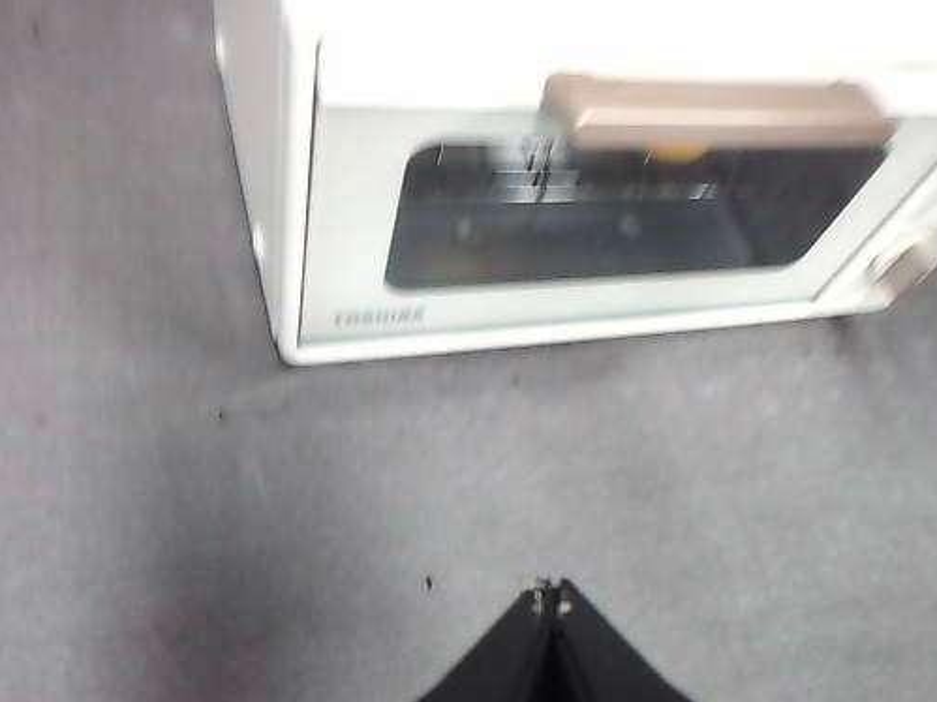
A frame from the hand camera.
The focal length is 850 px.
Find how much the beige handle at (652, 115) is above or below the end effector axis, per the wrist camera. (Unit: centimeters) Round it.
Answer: Up 7 cm.
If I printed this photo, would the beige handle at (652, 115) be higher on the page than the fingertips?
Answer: Yes.
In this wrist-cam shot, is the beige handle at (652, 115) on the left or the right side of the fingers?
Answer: Right.
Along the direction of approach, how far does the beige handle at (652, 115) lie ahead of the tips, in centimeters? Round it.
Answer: 20 cm.
